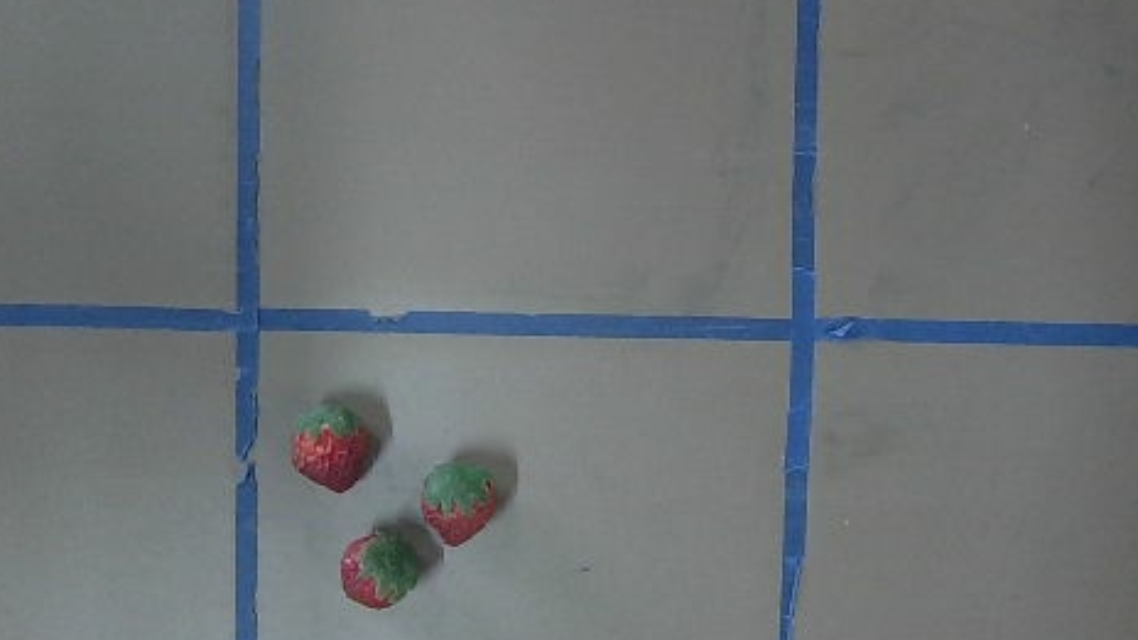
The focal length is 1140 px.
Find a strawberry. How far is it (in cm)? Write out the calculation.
Position in the image: (334, 445)
Edge pixels: (302, 418), (361, 477)
Size in pixels = sqrt((361 - 302)^2 + (477 - 418)^2) = 83 px
True size: about 3.6 cm
Depth = focal length * true size / size in pixels = 1140 * 3.6 / 83 = 49.4 cm
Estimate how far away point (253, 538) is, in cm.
50.6
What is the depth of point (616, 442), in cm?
50.0
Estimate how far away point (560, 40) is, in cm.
48.9
